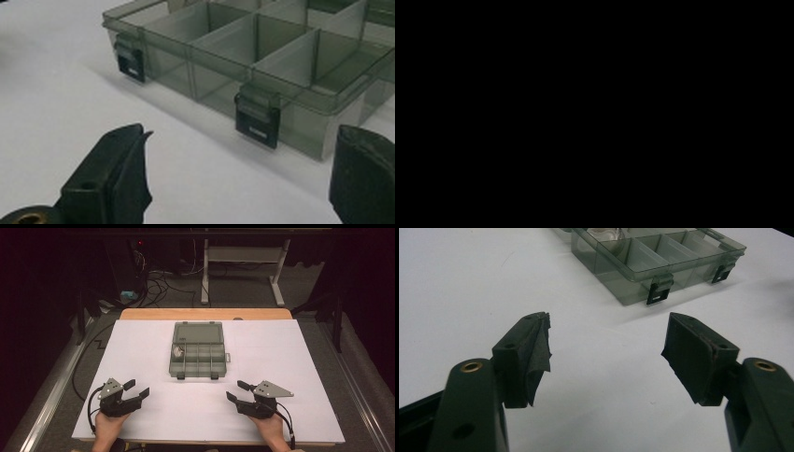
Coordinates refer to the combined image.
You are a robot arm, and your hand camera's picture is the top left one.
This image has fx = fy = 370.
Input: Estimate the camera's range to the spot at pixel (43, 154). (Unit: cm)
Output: 22.1
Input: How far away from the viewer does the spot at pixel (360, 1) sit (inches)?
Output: 10.0
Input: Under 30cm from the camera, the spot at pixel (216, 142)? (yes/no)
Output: Yes.
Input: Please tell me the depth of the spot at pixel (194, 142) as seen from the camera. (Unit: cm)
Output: 21.5
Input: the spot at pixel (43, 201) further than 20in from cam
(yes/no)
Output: No.
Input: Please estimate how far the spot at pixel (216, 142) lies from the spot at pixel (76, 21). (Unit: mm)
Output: 257
